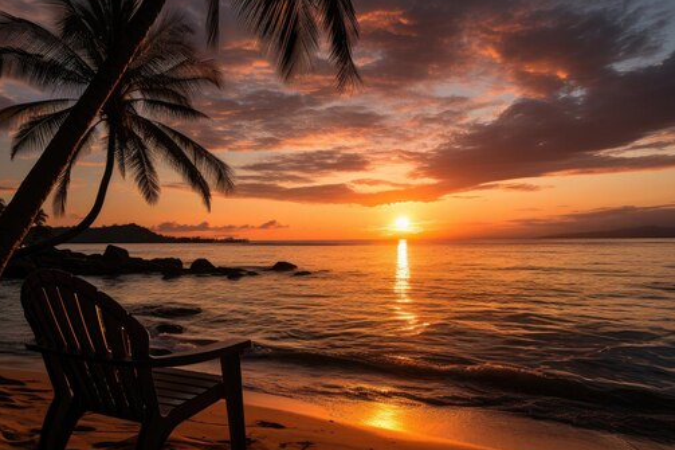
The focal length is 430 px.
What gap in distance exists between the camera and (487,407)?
18.3 ft

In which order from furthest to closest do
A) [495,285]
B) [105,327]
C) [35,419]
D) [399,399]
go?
[495,285] > [399,399] > [35,419] > [105,327]

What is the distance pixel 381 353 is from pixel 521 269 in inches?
1229

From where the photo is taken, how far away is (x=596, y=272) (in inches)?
1283

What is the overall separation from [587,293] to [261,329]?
51.8 ft

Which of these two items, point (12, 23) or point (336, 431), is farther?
point (12, 23)

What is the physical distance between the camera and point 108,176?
1232cm

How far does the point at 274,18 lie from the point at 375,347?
6575 mm

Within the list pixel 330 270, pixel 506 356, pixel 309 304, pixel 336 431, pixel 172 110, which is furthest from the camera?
pixel 330 270

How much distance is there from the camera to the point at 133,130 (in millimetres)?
14116

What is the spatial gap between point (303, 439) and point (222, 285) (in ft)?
71.6

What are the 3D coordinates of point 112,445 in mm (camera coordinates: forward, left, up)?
(2893, 1607, -1569)

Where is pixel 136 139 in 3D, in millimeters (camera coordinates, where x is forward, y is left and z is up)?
(14161, 6758, 2859)

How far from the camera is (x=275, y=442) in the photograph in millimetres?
3385

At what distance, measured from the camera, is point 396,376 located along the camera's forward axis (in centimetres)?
708

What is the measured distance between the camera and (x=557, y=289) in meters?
21.6

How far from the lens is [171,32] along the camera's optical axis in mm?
13063

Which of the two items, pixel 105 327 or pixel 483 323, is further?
pixel 483 323

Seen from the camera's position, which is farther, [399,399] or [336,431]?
[399,399]

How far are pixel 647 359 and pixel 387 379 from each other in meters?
5.36

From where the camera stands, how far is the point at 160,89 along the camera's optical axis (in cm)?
1351

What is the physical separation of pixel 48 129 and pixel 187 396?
545 inches

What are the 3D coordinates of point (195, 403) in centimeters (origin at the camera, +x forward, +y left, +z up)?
(255, 88, -110)
